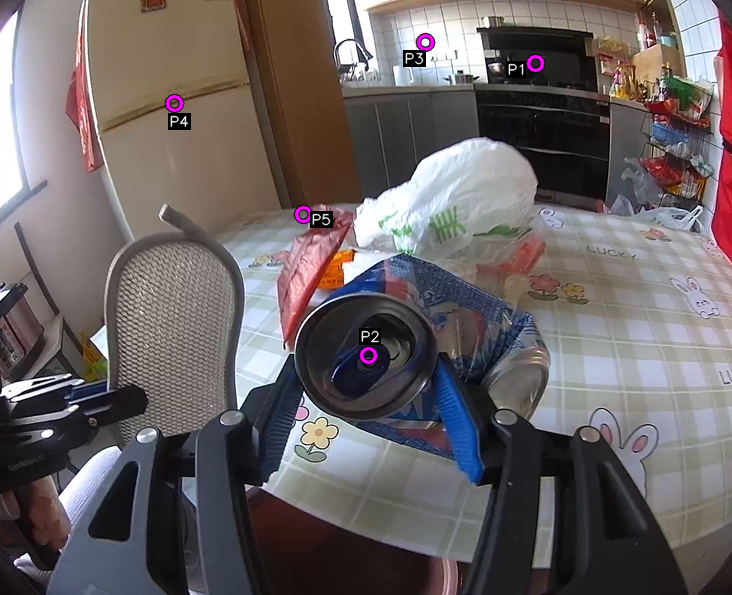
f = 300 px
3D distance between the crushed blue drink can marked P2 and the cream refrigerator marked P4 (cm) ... 82
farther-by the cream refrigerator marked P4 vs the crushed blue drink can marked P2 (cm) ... 42
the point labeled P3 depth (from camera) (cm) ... 184
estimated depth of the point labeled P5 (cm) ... 67
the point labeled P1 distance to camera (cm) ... 140
